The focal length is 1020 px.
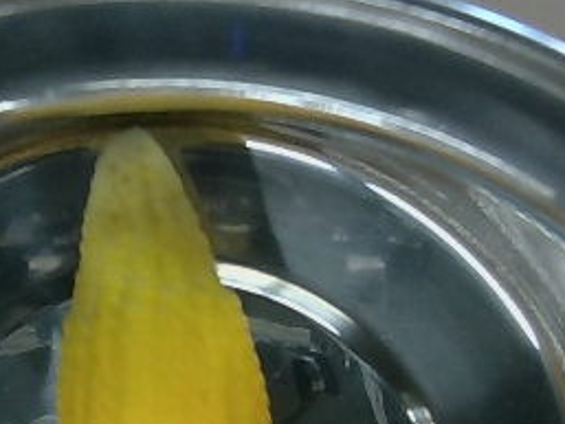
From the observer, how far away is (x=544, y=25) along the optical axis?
0.273m

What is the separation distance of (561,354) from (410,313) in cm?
3.3

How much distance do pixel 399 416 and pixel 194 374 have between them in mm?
75

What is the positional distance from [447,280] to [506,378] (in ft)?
0.087

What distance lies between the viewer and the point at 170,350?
0.181 m

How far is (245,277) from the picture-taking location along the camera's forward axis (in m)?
0.231

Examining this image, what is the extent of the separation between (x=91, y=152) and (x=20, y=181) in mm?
18

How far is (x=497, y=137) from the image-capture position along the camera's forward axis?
5.67 inches

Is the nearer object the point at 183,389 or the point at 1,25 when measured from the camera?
the point at 1,25

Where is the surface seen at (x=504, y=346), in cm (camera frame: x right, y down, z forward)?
(4.6, 2.8, 22.2)

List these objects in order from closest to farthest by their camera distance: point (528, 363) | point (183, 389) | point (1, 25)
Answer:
point (1, 25) < point (183, 389) < point (528, 363)

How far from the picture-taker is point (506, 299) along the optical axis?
21.4 cm

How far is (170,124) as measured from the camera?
0.603 ft

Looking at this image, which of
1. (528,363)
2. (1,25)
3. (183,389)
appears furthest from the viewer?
(528,363)

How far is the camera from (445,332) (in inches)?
8.96

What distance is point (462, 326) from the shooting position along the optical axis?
22.5 cm

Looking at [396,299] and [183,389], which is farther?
[396,299]

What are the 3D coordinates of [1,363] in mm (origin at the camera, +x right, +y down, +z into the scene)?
(-66, 36, 232)

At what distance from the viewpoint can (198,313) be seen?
0.603ft

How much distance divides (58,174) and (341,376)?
82mm

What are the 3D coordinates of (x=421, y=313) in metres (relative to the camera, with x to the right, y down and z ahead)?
(0.030, 0.022, 0.227)

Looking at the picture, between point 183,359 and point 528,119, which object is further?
point 183,359

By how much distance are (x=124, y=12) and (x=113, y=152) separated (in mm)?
54
